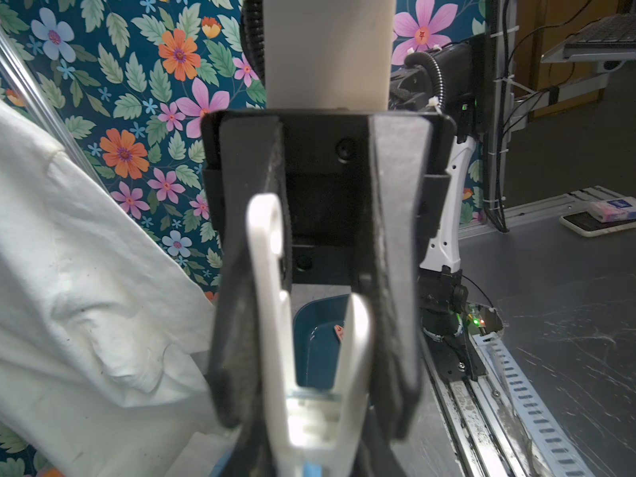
sensor-to-point column 588, row 379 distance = 40.1 centimetres
point column 237, row 96 vs point column 427, row 405 depth delta = 16.1 centimetres
nearest pick (point column 136, row 359, point column 92, row 76) = point column 136, row 359
point column 53, row 77 depth estimate = 57.7 centimetres
camera depth of point column 515, row 214 = 75.8 centimetres
